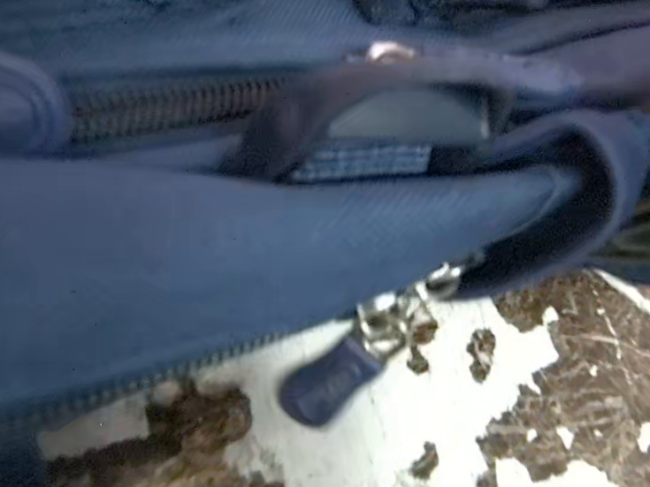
A string stretched from pixel [361, 407] to pixel [18, 64] would measure 10.9 centimetres.
The distance separating pixel [198, 456] and pixel [485, 223] is roughly 8.7 centimetres.
The estimated depth of pixel [164, 44] from the camera is 9.5 centimetres.
Pixel [198, 456] is at a depth of 13.8 centimetres.
Between pixel [361, 407] and pixel [18, 64], the object deeper in the scene is pixel [361, 407].
